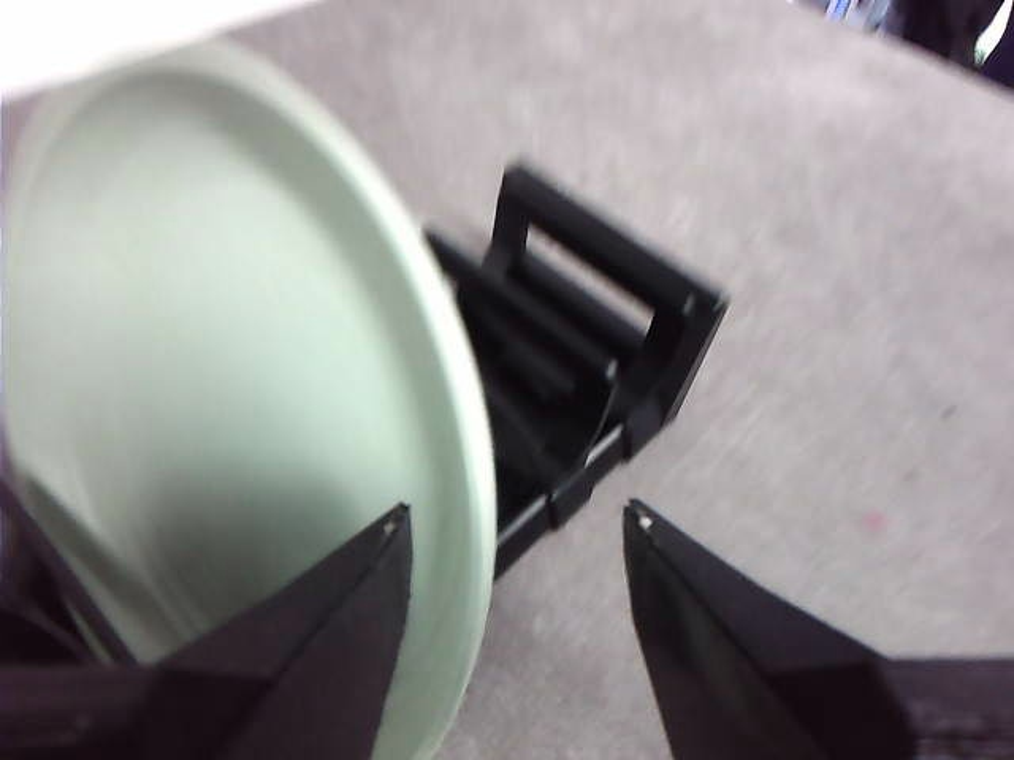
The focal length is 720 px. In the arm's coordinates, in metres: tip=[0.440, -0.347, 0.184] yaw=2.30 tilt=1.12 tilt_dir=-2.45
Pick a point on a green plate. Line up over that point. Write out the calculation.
Green plate: pixel (208, 317)
Where the gripper would land: (506, 607)
Error right in the image ≈ -0.086 m
Error up in the image ≈ 0.082 m
Image right, in the arm's axes = (cos(yaw), sin(yaw)) = (cos(2.30), sin(2.30)) = (-0.666, 0.746)
Image up, in the arm's axes = (-sin(yaw), cos(yaw)) = (-0.746, -0.666)
Move = error right × image right + error up × image up = -0.086 × (-0.666, 0.746) + 0.082 × (-0.746, -0.666) = (-0.004, -0.119) m
New position = tip + move = (0.440, -0.347) + (-0.004, -0.119) = (0.436, -0.466) m
Length of the move = √((-0.004)² + (-0.119)²) = 0.119 m
Lined up already (within 0.02 m)? 0.119 ≥ 0.02, so no
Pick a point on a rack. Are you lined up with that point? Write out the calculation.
Rack: pixel (602, 317)
Where the gripper would land: (506, 607)
Error right in the image ≈ 0.046 m
Error up in the image ≈ 0.170 m
Image right, in the arm's axes = (cos(yaw), sin(yaw)) = (cos(2.30), sin(2.30)) = (-0.666, 0.746)
Image up, in the arm's axes = (-sin(yaw), cos(yaw)) = (-0.746, -0.666)
Move = error right × image right + error up × image up = 0.046 × (-0.666, 0.746) + 0.170 × (-0.746, -0.666) = (-0.157, -0.079) m
New position = tip + move = (0.440, -0.347) + (-0.157, -0.079) = (0.283, -0.426) m
Length of the move = √((-0.157)² + (-0.079)²) = 0.176 m
Lined up (within 0.02 m)? 0.176 ≥ 0.02, so no
